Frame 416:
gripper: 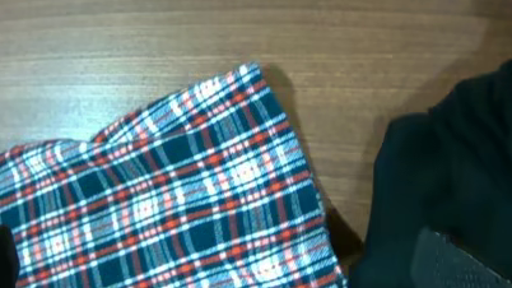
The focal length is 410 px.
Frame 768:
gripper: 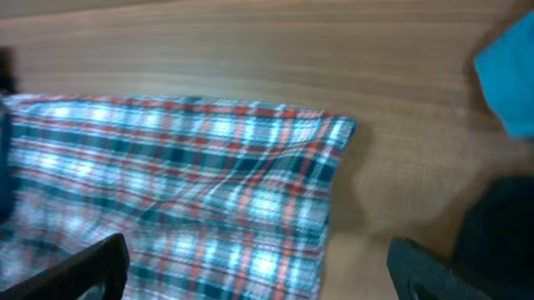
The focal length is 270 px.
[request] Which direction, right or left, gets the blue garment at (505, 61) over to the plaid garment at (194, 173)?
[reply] Left
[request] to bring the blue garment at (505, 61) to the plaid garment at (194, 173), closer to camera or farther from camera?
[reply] Farther
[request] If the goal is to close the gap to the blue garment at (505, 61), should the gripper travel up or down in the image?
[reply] Up
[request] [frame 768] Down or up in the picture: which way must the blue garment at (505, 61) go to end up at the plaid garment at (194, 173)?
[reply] Down
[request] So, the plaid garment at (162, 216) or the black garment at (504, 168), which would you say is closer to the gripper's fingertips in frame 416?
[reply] The black garment
